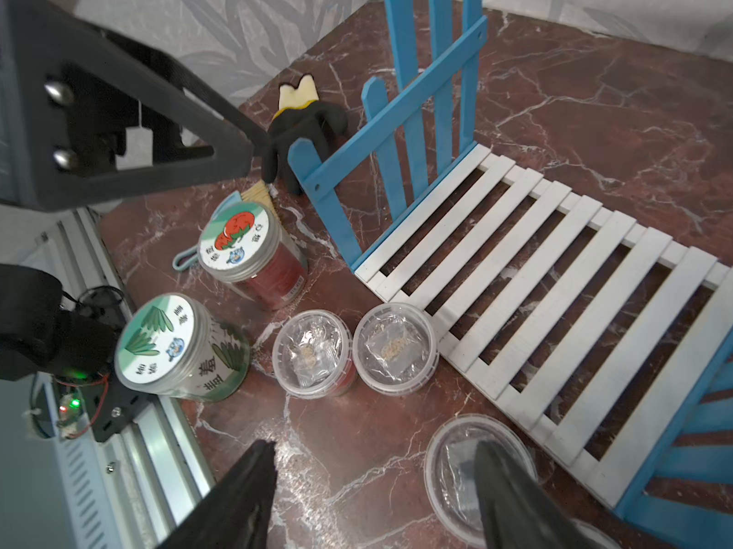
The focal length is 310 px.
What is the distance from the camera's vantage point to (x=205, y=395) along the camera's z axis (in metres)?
0.307

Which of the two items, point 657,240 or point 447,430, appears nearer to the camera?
point 447,430

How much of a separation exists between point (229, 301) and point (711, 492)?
45.8 cm

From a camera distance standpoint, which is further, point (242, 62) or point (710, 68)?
point (242, 62)

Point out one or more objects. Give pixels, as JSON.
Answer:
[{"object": "clear seed container", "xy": [451, 475]}]

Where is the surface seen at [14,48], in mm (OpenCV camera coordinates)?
(-110, -66, 100)

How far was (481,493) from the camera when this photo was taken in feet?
0.304

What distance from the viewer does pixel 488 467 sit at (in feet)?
0.285

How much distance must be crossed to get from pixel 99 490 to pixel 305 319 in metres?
0.274

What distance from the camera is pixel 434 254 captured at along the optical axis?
34.0 cm

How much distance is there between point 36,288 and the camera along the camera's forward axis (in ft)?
0.991

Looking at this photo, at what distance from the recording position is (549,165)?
14.01 inches

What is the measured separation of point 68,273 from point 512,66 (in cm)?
72.4

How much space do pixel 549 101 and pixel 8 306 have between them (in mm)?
613

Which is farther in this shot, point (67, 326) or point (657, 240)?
point (67, 326)

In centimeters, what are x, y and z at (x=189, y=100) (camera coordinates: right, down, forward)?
(-7.1, -6.5, 12.7)

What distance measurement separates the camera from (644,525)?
17.8 cm

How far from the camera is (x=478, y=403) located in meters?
0.268
